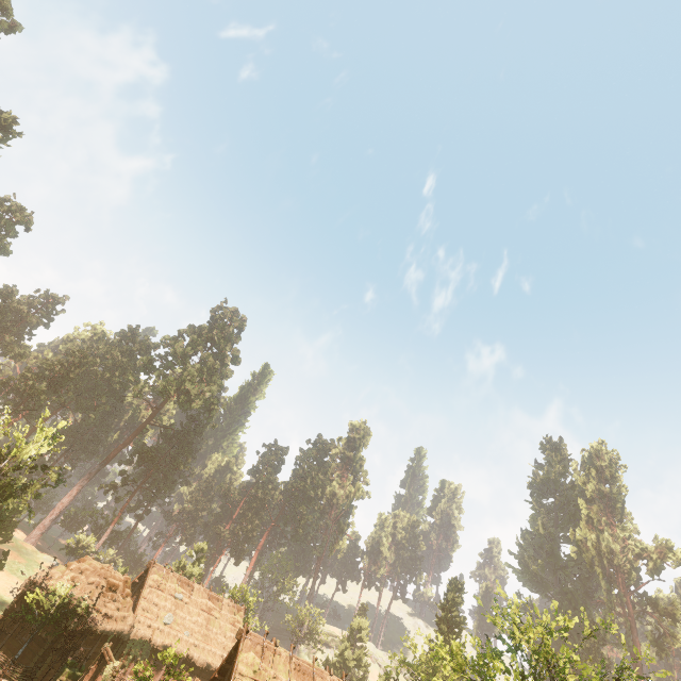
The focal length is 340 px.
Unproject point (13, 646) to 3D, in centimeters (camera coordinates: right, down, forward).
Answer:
(-2330, 2179, 2425)

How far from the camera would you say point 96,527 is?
5944 cm

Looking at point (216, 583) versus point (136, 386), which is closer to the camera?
point (136, 386)

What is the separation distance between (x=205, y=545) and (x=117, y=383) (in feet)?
120

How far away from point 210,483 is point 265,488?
1227 centimetres

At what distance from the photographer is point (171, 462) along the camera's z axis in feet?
209

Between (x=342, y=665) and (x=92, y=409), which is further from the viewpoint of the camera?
(x=92, y=409)

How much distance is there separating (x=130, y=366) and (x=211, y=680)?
6184cm

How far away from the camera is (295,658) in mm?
21562

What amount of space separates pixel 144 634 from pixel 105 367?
5099 centimetres

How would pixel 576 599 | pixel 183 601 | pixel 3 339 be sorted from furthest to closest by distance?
1. pixel 576 599
2. pixel 3 339
3. pixel 183 601

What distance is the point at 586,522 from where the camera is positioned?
69.2 meters

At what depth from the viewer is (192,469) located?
2879 inches

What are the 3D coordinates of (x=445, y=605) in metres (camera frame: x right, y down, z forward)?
(15.89, 40.25, 51.62)

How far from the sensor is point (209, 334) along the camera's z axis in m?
72.4

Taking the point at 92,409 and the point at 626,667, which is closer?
the point at 626,667

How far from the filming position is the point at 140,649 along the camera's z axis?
29516 millimetres

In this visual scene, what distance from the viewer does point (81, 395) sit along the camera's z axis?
6378 centimetres

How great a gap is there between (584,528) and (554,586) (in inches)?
745

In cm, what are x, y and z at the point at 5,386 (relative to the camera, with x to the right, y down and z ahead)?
(-5092, 704, 5181)

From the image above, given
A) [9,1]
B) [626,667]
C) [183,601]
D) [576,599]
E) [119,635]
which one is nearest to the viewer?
[626,667]

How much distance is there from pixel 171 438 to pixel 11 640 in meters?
43.4

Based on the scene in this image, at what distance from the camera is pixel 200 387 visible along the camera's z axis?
69438 millimetres
